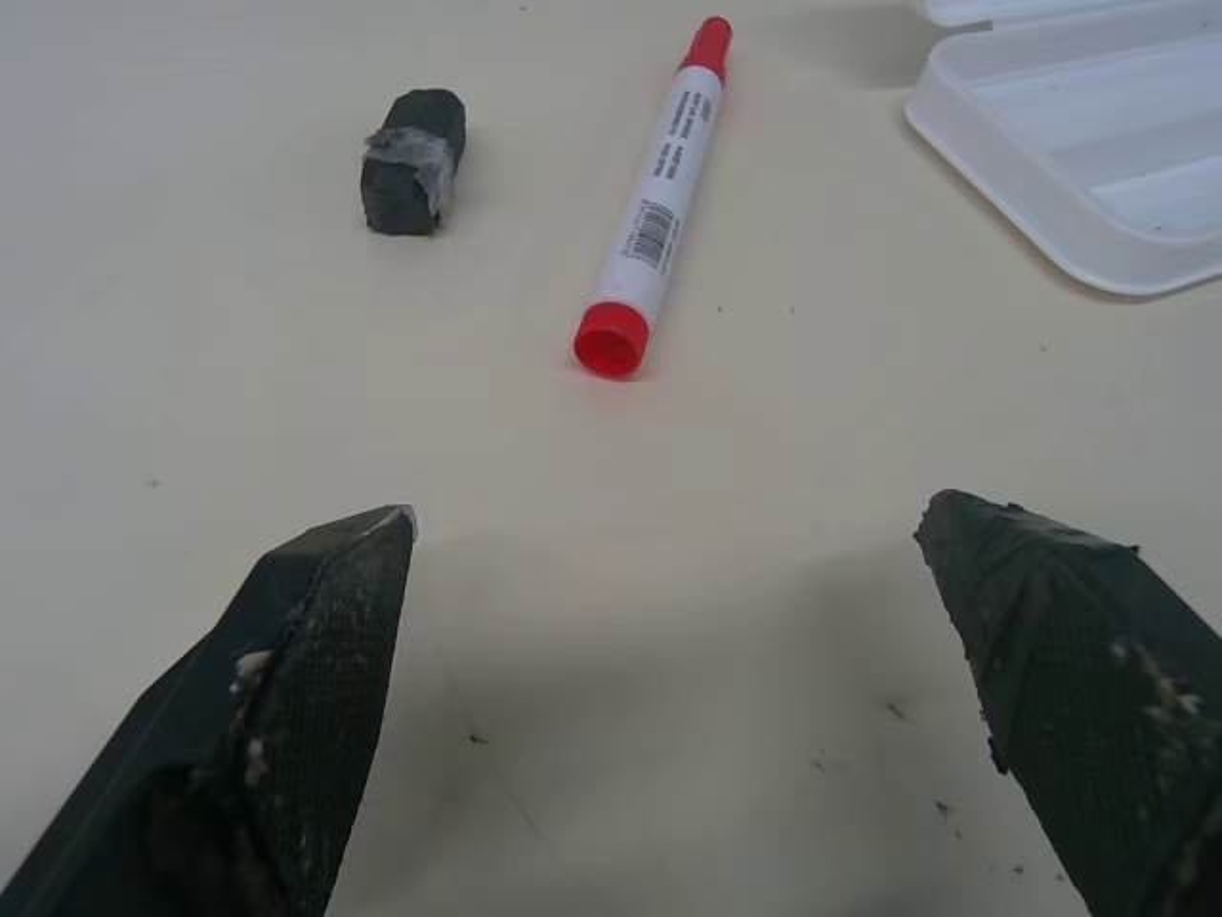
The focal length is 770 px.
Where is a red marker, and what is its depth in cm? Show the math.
Pixel: (661, 190)
Edges: (635, 188), (690, 206)
Size in the image = √((690 − 635)² + (206 − 188)²) = 58 px
Real size ≈ 1.3 cm
Distance from the camera = focal length × real size ÷ size in the image = 770 × 1.3 ÷ 58 = 17.3 cm
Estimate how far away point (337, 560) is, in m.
0.08
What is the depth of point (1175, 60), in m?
0.24
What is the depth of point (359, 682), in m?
0.08
